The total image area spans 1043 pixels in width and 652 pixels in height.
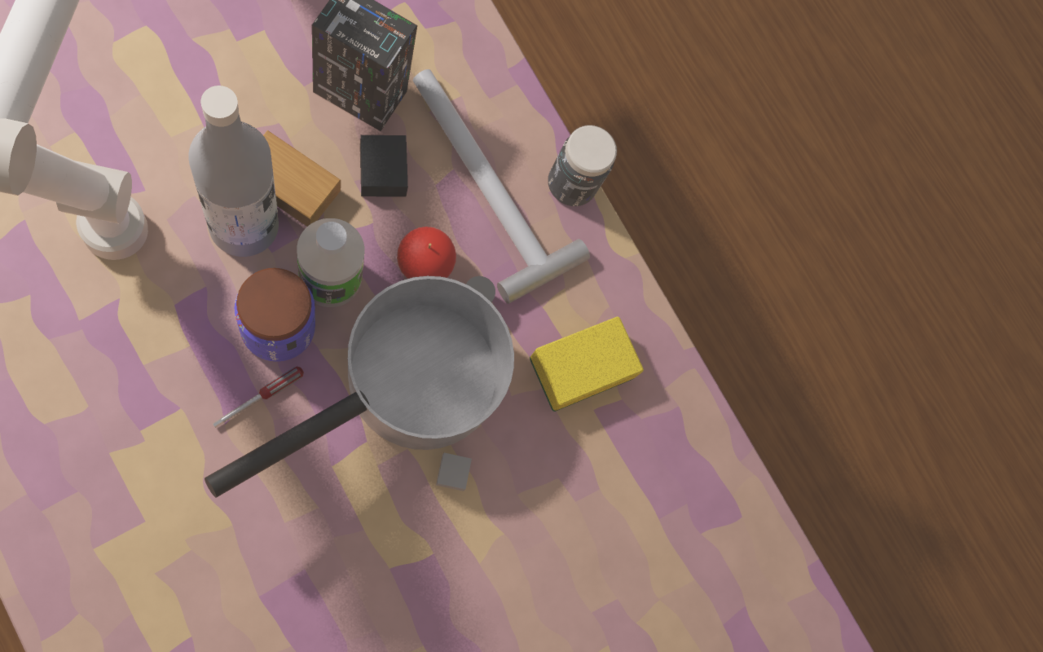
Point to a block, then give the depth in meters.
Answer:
(454, 472), 1.159 meters

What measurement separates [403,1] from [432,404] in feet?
1.63

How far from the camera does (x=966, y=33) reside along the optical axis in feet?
7.53

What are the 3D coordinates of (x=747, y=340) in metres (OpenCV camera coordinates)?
(0.422, 0.027, 2.028)

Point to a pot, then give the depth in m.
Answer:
(407, 374), 1.191 m

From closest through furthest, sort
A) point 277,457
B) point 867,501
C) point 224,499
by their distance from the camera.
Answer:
point 277,457 → point 224,499 → point 867,501

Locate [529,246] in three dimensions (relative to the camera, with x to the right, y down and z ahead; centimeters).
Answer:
(0.9, -9.0, 123.2)

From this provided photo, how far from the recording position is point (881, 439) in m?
2.02

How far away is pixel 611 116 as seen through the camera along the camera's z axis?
82.59 inches

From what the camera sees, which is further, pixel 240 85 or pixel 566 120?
pixel 566 120

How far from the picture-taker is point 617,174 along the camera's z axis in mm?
2068

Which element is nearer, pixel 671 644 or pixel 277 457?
pixel 277 457

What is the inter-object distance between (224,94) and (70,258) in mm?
356

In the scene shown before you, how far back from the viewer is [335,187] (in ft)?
3.94

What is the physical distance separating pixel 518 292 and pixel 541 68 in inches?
39.09

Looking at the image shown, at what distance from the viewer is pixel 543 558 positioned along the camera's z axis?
1170 mm

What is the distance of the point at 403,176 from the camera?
48.04 inches

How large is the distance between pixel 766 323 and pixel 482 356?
97.3 cm

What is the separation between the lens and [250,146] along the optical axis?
996 millimetres
